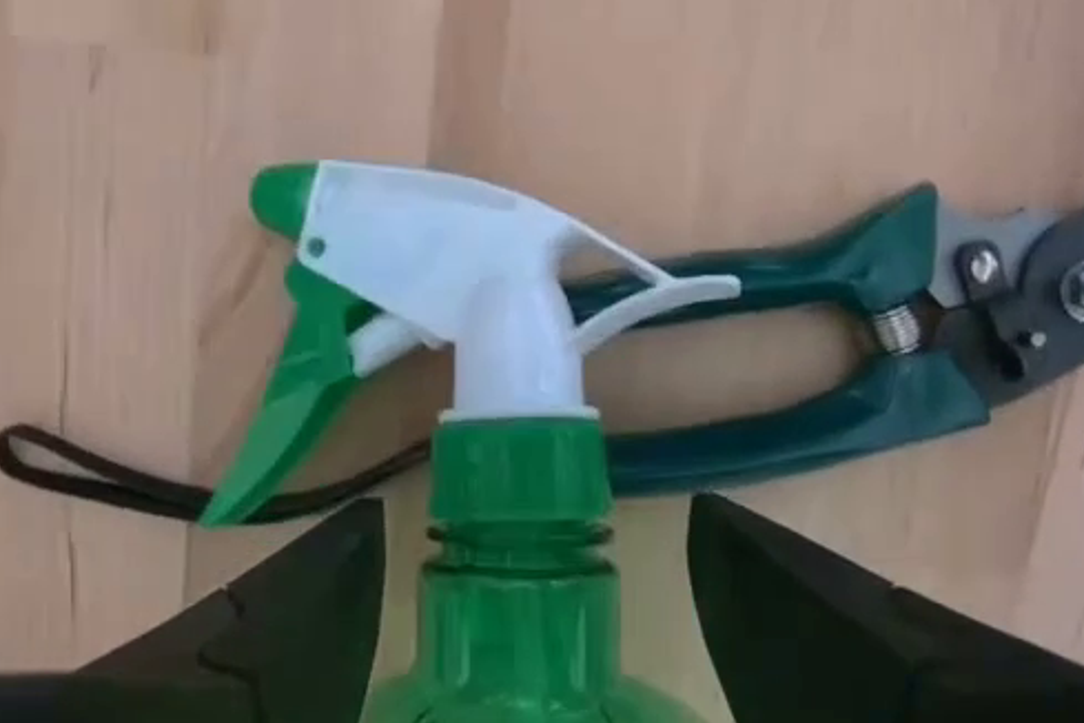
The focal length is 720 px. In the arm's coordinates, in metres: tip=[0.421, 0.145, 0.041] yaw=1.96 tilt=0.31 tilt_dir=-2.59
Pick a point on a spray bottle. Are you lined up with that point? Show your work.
Spray bottle: pixel (513, 599)
Where the gripper would land: (542, 525)
Offset right in the image ≈ -0.005 m
Offset up in the image ≈ -0.010 m
Image right, in the arm's axes = (cos(yaw), sin(yaw)) = (cos(1.96), sin(1.96)) = (-0.379, 0.925)
Image up, in the arm's axes = (-sin(yaw), cos(yaw)) = (-0.925, -0.379)
Move = offset right * image right + offset up * image up = -0.005 * (-0.379, 0.925) + (-0.010) * (-0.925, -0.379) = (0.011, -0.001) m
Target = tip + move = (0.421, 0.145) + (0.011, -0.001) = (0.432, 0.144) m
Length of the move = sqrt(0.011^2 + (-0.001)^2) = 0.011 m
Lined up (within 0.02 m)? 0.011 < 0.02, so yes
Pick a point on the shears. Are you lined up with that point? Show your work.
Shears: pixel (896, 409)
Where the gripper would land: (542, 525)
Offset right in the image ≈ 0.070 m
Offset up in the image ≈ 0.016 m
Image right, in the arm's axes = (cos(yaw), sin(yaw)) = (cos(1.96), sin(1.96)) = (-0.379, 0.925)
Image up, in the arm's axes = (-sin(yaw), cos(yaw)) = (-0.925, -0.379)
Move = offset right * image right + offset up * image up = 0.070 * (-0.379, 0.925) + 0.016 * (-0.925, -0.379) = (-0.041, 0.059) m
Target = tip + move = (0.421, 0.145) + (-0.041, 0.059) = (0.380, 0.204) m
Length of the move = sqrt((-0.041)^2 + 0.059^2) = 0.072 m
Lined up (within 0.02 m)? 0.072 >= 0.02, so no
